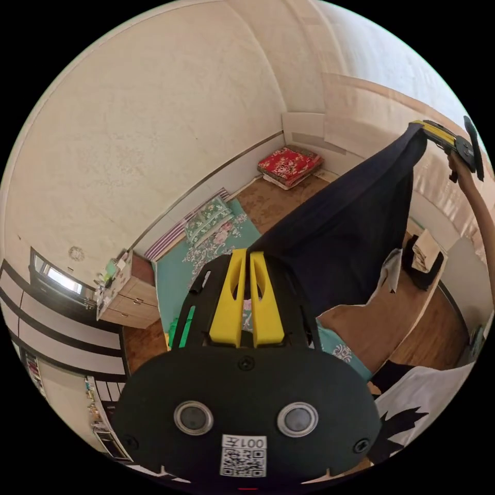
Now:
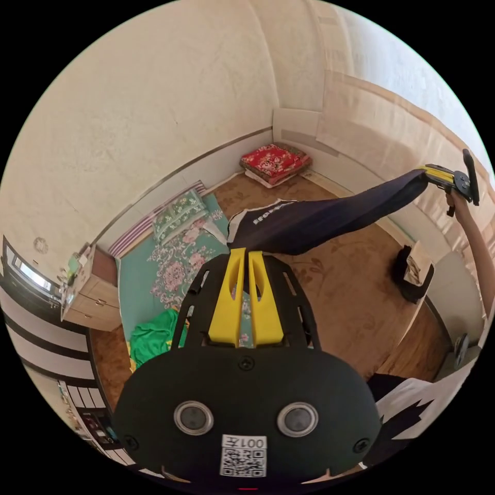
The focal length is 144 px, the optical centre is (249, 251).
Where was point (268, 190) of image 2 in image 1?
[285, 191]
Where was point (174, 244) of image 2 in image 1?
[205, 245]
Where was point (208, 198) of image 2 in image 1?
[232, 203]
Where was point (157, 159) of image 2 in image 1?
[184, 172]
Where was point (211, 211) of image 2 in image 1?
[236, 215]
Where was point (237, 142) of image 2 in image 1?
[253, 151]
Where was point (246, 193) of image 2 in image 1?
[266, 196]
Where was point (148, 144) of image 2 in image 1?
[175, 160]
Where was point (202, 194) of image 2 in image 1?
[227, 199]
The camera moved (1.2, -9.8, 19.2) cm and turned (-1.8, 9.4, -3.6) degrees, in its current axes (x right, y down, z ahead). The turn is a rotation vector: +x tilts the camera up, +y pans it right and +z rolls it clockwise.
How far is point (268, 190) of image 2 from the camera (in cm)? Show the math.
In image 1: (285, 191)
Lens distortion: small
With the camera's turn undone = (285, 191) rotated by (1.8, -9.4, 3.6) degrees = (265, 189)
Parallax in x = 265 − 268 = -3 px, too small to triangulate
Depth ≈ 163.5 cm
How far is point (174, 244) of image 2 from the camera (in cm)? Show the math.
In image 1: (205, 245)
Lens distortion: too large to triangulate
Depth ≈ 152.5 cm
